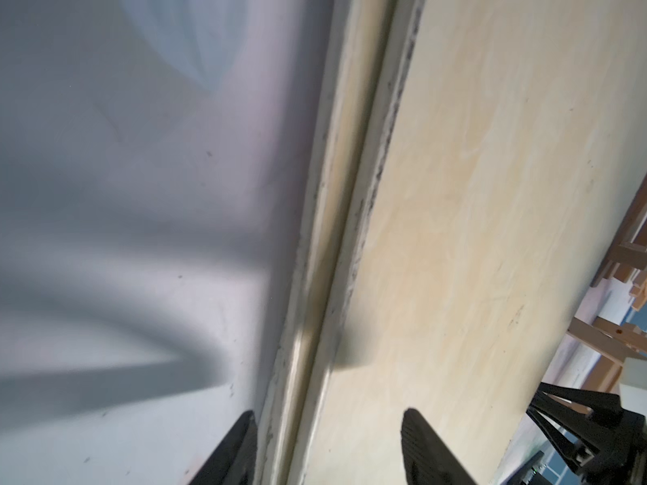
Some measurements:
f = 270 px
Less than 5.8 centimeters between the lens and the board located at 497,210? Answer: no
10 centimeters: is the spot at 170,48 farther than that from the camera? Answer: no
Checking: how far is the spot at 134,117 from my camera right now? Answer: 6.7 centimeters
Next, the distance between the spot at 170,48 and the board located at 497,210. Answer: 13.7 centimeters
